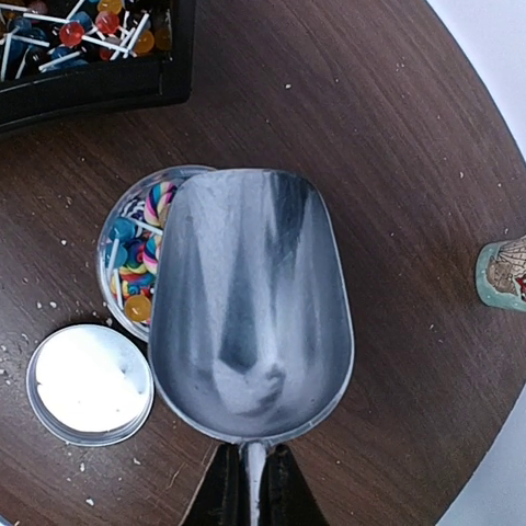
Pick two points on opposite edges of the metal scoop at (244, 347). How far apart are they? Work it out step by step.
Actual size ≈ 6.0 cm
Edge pixels: (149, 347), (353, 347)
Apparent size = 353 - 149 = 204 px
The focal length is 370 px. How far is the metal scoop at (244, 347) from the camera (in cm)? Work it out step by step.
Depth = focal length · actual size / apparent size = 370 · 6.0 / 204 = 10.9 cm
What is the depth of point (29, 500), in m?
0.206
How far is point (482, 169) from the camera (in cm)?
38.1
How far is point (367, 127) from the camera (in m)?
0.315
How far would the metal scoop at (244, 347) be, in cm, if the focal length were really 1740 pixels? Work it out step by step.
Depth = focal length · actual size / apparent size = 1740 · 6.0 / 204 = 51.2 cm
